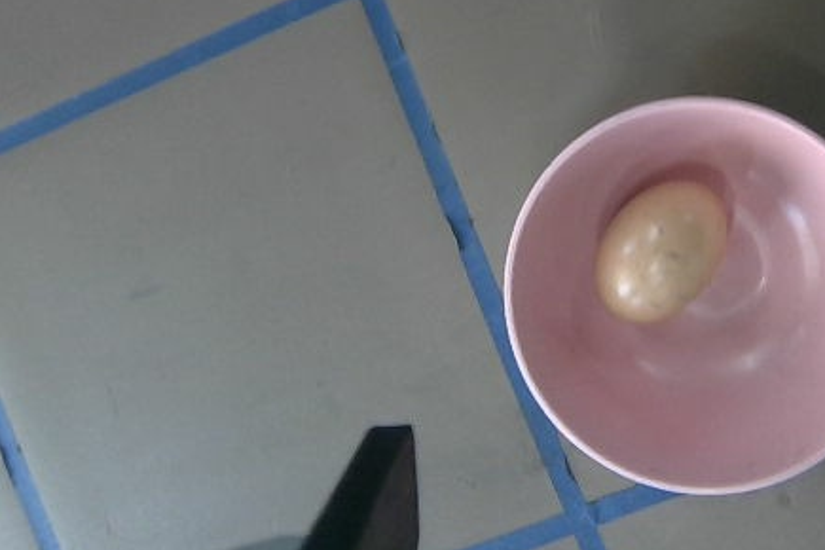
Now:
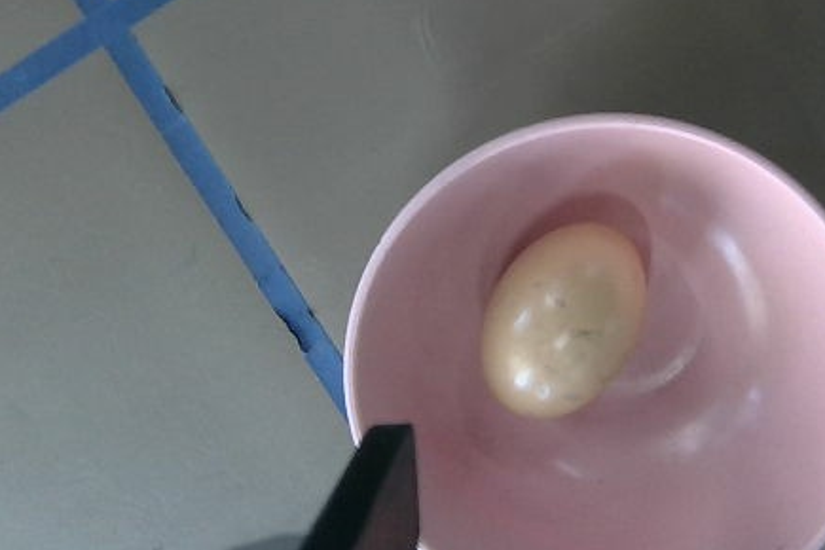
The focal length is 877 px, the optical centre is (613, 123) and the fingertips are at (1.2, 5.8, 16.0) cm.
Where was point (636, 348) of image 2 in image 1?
[710, 287]
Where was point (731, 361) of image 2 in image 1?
[783, 309]
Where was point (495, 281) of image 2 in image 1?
[615, 214]
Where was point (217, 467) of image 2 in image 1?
[377, 327]
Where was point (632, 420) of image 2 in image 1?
[700, 341]
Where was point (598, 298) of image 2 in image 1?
[689, 237]
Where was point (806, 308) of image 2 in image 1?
out of view
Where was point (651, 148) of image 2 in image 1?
[749, 132]
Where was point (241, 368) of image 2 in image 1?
[411, 254]
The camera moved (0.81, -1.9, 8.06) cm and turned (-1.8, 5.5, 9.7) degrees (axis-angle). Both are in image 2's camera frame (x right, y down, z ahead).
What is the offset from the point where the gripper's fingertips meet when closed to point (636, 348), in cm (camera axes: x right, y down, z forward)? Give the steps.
Match in image 1: (710, 287)
Lens distortion: small
With the camera's turn undone = (710, 287) rotated by (1.8, -5.5, -9.7) degrees = (649, 246)
Parallax in y = 246 - 348 = -102 px
Pixels from centre = 246 - 123 = 123 px
Depth = (focal length * move down - pixels from centre * move ahead) / parallax = (877 * (-1.9) - 123 * 8.06) / (-102) = (-1666.3 - 991.38) / (-102) = -2657.68 / (-102) = 26.1 cm
Right of the camera = (x - centre x) * depth / focal length = (636 - 613) * 26.1 / 877 = 0.7 cm
Down from the camera = (y - centre y) * depth / focal length = (348 - 123) * 26.1 / 877 = 6.7 cm
From the fingertips = (right, down, depth) - fingertips = (0.7, 6.7, 26.1) - (1.2, 5.8, 16.0) = (-0.5, 0.9, 10.1) cm
Between the fingers? no
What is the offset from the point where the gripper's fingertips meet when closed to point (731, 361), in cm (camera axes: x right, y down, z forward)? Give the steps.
Match in image 1: (783, 309)
Lens distortion: small
With the camera's turn undone = (783, 309) rotated by (1.8, -5.5, -9.7) degrees = (723, 254)
Parallax in y = 254 - 361 = -107 px
Pixels from centre = 254 - 123 = 131 px
Depth = (focal length * move down - pixels from centre * move ahead) / parallax = (877 * (-1.9) - 131 * 8.06) / (-107) = (-1666.3 - 1055.86) / (-107) = -2722.16 / (-107) = 25.4 cm
Right of the camera = (x - centre x) * depth / focal length = (731 - 613) * 25.4 / 877 = 3.4 cm
Down from the camera = (y - centre y) * depth / focal length = (361 - 123) * 25.4 / 877 = 6.9 cm
From the fingertips = (right, down, depth) - fingertips = (3.4, 6.9, 25.4) - (1.2, 5.8, 16.0) = (2.2, 1.1, 9.4) cm
Between the fingers? no
